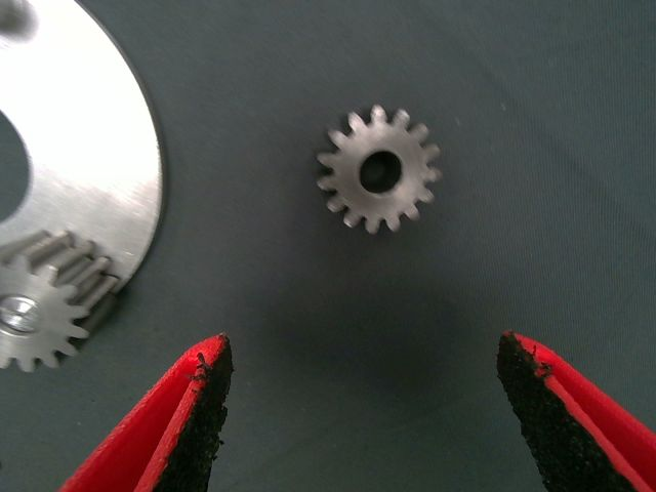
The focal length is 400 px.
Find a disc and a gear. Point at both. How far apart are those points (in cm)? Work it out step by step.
Disc: pixel (97, 186), depth: about 14.0 cm
Gear: pixel (41, 308), depth: about 12.4 cm
Difference in the image plane: about 4.2 cm
Depth difference = 14.0 - 12.4 = 1.6 cm
Distance = sqrt(difference in the image plane^2 + depth difference^2) = sqrt(4.2^2 + 1.6^2) = 4.5 cm
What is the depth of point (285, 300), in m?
0.171
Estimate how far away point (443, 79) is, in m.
0.148
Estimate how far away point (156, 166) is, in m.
0.140
